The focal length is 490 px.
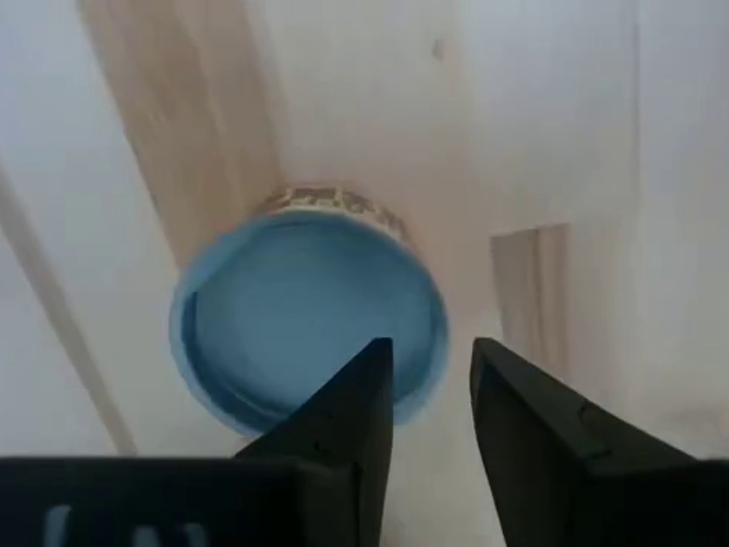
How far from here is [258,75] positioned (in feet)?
0.410

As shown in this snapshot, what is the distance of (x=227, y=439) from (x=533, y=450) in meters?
0.127

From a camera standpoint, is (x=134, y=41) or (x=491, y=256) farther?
(x=491, y=256)

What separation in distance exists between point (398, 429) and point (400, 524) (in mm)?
49

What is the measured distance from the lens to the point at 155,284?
0.484ft

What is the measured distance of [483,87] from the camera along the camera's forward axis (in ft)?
0.415

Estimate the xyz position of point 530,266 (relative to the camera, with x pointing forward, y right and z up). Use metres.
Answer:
(0.147, 0.050, 0.002)

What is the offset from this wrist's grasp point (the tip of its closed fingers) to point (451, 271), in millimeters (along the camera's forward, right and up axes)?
(40, 10, 20)

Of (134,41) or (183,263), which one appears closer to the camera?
(134,41)

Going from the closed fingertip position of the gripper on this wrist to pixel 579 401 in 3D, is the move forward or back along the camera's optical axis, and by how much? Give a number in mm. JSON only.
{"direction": "back", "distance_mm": 34}

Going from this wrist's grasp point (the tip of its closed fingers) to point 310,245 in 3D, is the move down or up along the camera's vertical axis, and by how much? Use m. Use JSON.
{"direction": "up", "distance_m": 0.027}

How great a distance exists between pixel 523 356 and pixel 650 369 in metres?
0.047

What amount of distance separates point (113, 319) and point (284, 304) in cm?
5.5

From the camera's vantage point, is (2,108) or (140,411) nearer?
(2,108)

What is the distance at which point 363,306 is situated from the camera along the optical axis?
14.0cm

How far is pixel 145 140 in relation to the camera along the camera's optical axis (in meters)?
0.131

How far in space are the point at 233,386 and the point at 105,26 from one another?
10.0cm

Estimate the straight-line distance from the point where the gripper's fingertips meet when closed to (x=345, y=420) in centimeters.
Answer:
4.3

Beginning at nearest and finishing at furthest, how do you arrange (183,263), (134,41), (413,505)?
1. (134,41)
2. (183,263)
3. (413,505)

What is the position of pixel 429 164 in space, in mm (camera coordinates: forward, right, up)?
(135, 18, 29)

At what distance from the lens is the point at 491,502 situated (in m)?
0.182

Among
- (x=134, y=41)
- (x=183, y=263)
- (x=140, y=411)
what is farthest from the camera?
(x=140, y=411)

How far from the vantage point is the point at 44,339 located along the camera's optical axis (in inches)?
6.10

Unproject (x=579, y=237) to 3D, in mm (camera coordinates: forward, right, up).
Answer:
(143, 63, 10)

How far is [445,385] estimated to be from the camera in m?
0.162

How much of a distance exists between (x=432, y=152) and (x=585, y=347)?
8.2cm

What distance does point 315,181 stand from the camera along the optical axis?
136 millimetres
